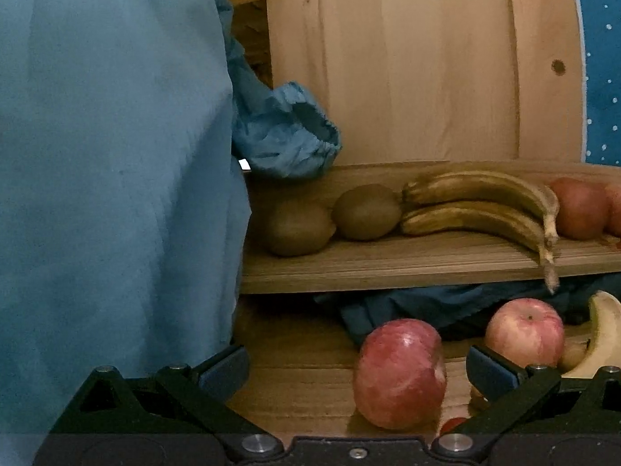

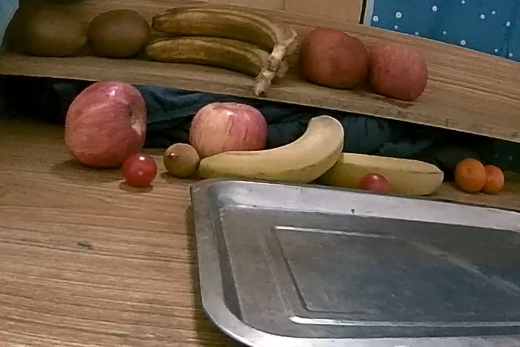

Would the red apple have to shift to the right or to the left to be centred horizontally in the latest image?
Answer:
Right
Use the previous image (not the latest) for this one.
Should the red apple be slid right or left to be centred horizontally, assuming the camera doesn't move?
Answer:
Left
